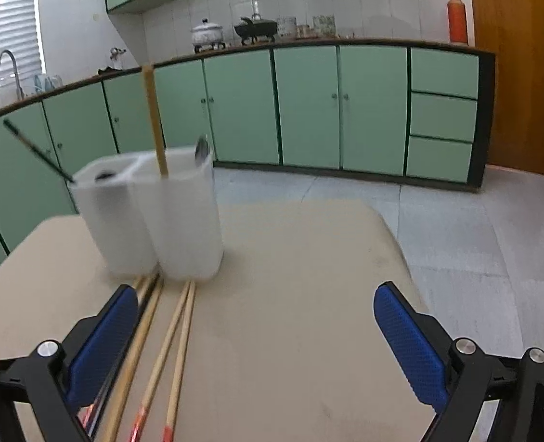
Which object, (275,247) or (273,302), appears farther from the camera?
(275,247)

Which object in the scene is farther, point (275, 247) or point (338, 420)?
point (275, 247)

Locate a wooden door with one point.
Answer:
(511, 32)

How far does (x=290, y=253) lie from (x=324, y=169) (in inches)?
56.14

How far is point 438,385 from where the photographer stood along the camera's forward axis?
0.06 m

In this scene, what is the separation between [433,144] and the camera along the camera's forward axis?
4.401 feet

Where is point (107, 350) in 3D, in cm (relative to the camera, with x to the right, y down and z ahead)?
(-5.1, 4.2, 7.7)

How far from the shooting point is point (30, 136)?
1056 mm

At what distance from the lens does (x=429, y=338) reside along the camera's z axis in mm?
74

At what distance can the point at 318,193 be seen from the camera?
1523mm

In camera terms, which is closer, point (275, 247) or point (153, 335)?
point (153, 335)

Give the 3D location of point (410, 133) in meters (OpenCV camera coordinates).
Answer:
(0.722, -0.438, 1.363)

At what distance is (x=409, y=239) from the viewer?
3.699 ft

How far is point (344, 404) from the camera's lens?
0.17m

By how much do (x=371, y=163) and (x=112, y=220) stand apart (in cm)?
149.5

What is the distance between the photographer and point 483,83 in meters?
1.05

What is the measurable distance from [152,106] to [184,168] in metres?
0.12

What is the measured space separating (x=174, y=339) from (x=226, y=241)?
148 millimetres
